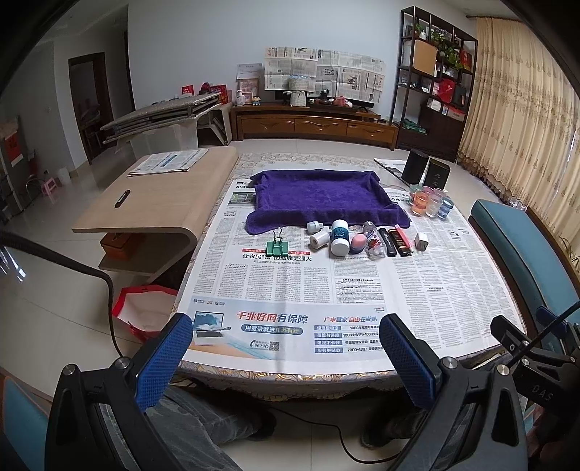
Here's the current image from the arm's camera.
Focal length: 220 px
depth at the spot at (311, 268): 410 mm
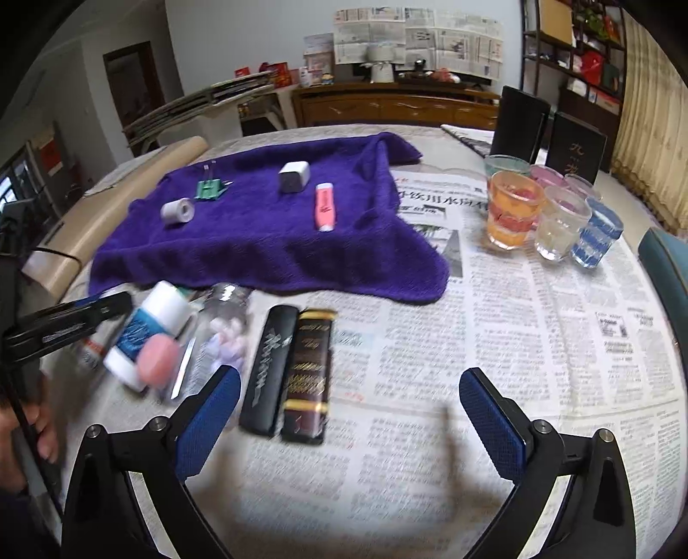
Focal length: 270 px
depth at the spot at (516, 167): 191 mm
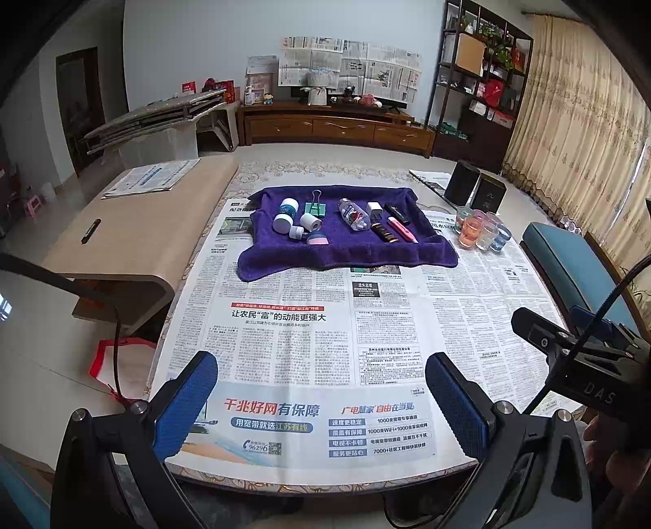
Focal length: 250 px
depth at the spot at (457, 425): 76 mm
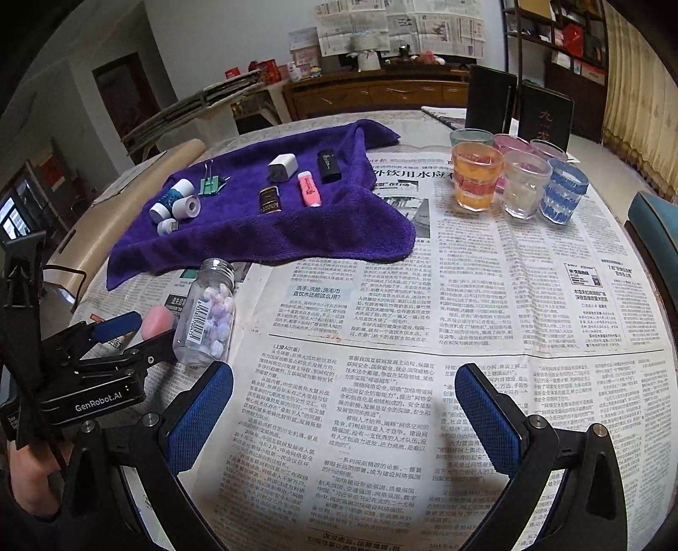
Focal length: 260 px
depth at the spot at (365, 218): 191 mm
